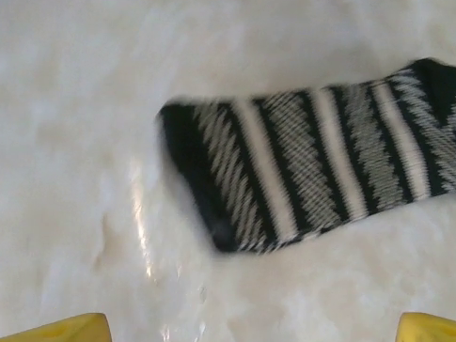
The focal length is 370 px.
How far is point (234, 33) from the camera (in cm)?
23.2
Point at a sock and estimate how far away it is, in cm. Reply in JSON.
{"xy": [284, 167], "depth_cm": 20.2}
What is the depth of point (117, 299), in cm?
17.4
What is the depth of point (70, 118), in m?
0.190
